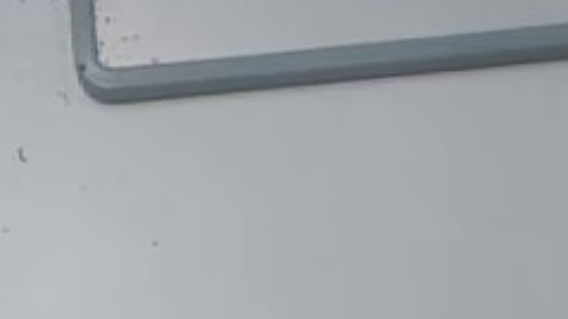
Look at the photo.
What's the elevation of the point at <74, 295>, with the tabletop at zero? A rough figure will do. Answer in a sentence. It's 0 inches up.
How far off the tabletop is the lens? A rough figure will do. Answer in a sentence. The camera is at 14 inches.
